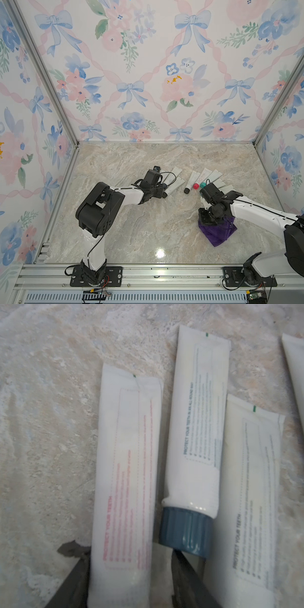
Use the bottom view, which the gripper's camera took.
Query: How should the TCP move vertically in its camera image, up or down, to point straight at the blue-capped tube located at 194,430?
Result: Up.
Query: In the gripper's camera frame: up or down to point at the red-print tube located at 125,474?
Result: Up.
Query: Test item: indicate whether the blue-capped tube located at 194,430 is located left or right of the gripper.
Result: Right.
